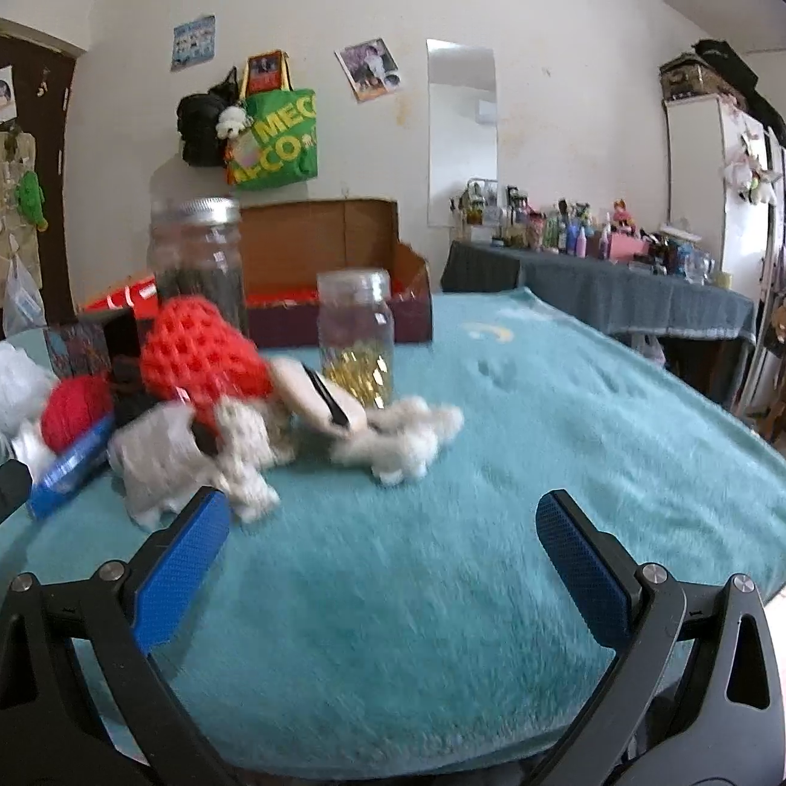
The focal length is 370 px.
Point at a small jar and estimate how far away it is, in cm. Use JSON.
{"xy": [355, 326], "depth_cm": 20.1}
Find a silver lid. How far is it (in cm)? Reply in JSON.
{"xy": [214, 211], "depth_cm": 17.6}
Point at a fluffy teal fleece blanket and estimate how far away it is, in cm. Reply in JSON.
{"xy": [369, 631], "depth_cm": 9.4}
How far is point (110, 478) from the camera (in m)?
0.151
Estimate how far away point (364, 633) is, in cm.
9.4
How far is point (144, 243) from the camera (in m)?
1.330
